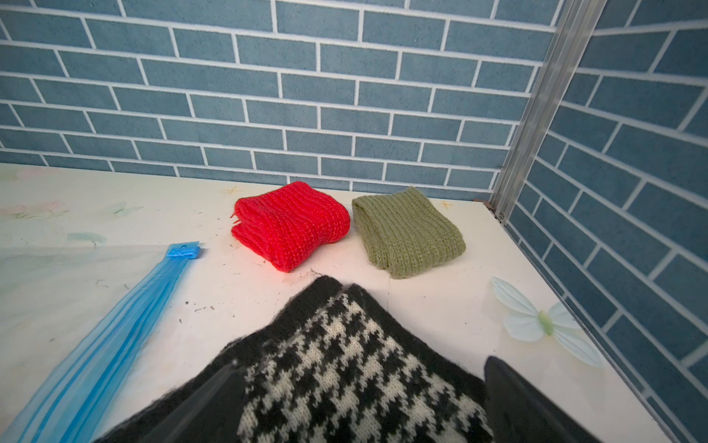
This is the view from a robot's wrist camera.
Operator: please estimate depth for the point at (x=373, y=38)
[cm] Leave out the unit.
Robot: 36
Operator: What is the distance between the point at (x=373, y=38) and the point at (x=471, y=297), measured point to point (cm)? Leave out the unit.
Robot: 36
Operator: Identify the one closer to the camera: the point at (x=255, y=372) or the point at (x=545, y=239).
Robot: point at (x=255, y=372)
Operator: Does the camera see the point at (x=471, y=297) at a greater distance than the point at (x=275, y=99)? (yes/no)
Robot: no
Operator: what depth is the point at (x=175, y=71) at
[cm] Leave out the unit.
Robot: 38
